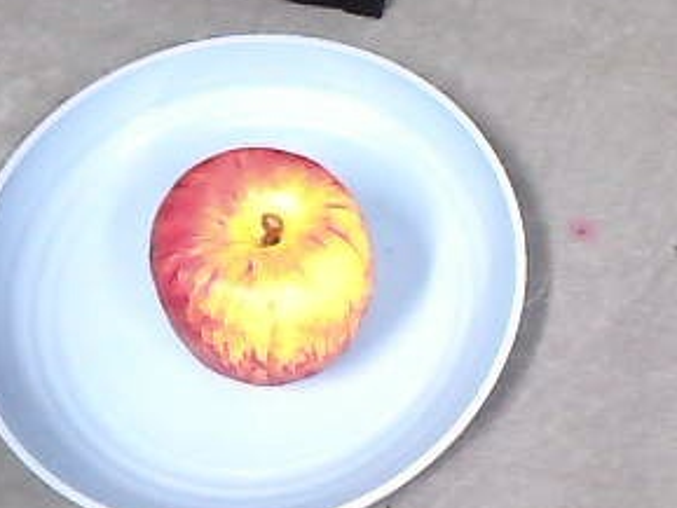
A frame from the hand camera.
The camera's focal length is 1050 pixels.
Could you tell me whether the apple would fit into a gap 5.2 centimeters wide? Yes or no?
no
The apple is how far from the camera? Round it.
32 centimeters
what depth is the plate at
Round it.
37 centimeters
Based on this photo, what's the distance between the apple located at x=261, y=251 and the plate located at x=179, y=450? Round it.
9 centimeters
